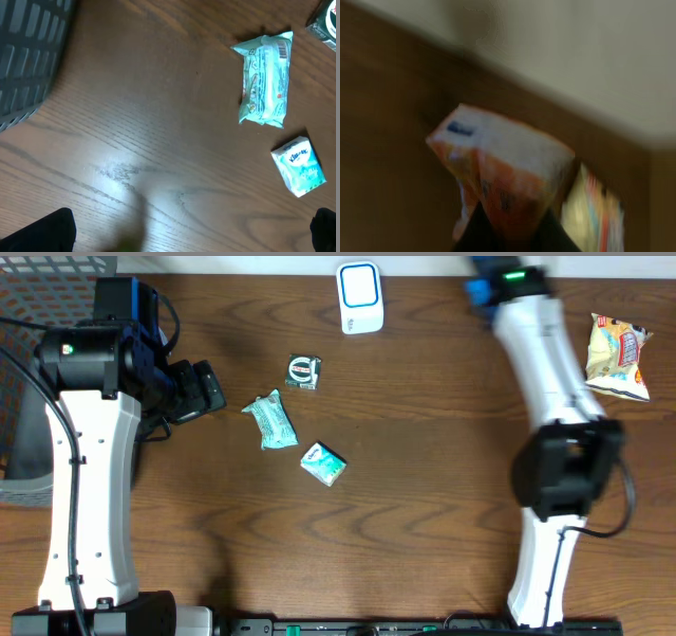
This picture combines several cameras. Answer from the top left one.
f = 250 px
Closer to the jaws, the smaller teal sachet near column 299, row 166 or is it the grey basket near column 0, row 61? -> the grey basket
how much do i slide the jaws over and up or down so they're lined up on the teal packet near column 265, row 79 -> 9.3 centimeters to the right; 0.1 centimeters up
What forward distance along the gripper's axis separates the fingertips from the teal packet near column 265, row 79? -> 23.7 centimeters
